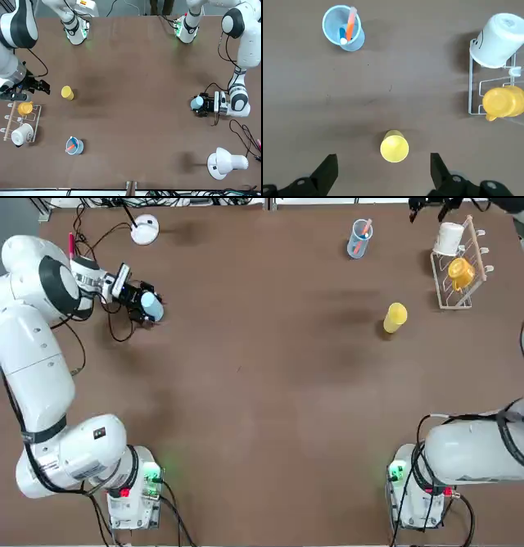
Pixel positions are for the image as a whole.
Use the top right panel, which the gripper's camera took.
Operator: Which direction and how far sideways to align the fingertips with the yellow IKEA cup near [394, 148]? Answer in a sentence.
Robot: The side offset from the fingertips to the yellow IKEA cup near [394, 148] works out to 9 millimetres to the right.
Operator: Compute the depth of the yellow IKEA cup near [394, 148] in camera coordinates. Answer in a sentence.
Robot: The photo places the yellow IKEA cup near [394, 148] at a depth of 455 millimetres.
